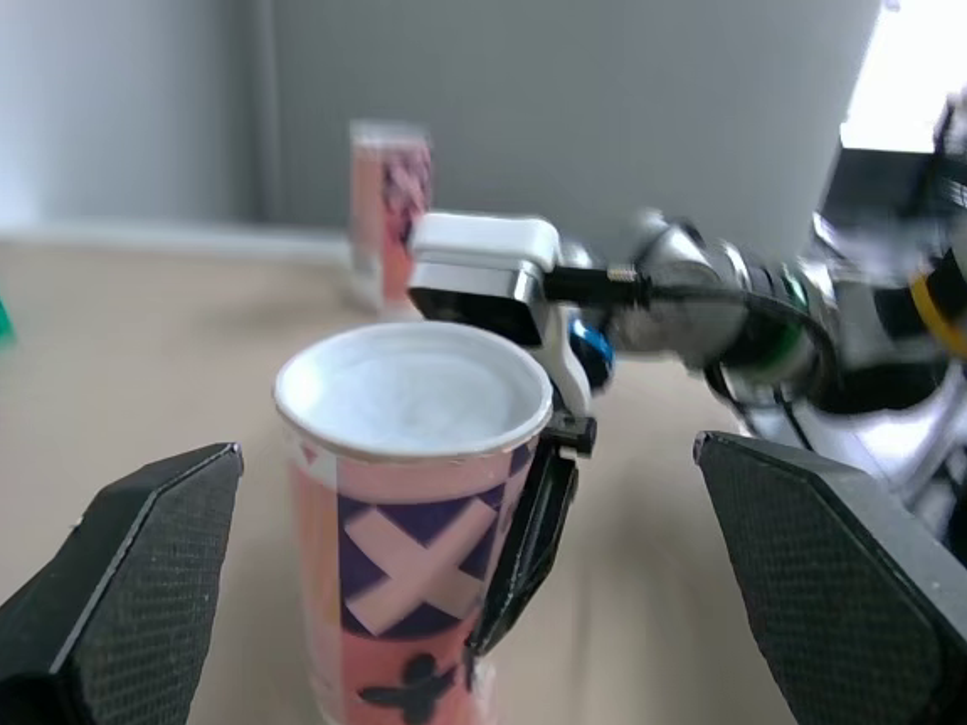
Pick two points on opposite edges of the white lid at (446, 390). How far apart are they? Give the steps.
True span ≈ 6.8 cm
Edges: (274, 390), (550, 390)
Span in the image = 550 - 274 = 276 px
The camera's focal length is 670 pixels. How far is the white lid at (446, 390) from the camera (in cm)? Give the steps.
Distance = focal length * true span / span in the image = 670 * 6.8 / 276 = 16.5 cm
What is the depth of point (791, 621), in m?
0.078
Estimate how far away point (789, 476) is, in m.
0.079
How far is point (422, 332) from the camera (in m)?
0.189
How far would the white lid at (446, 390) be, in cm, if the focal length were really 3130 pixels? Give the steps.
Distance = focal length * true span / span in the image = 3130 * 6.8 / 276 = 77.1 cm
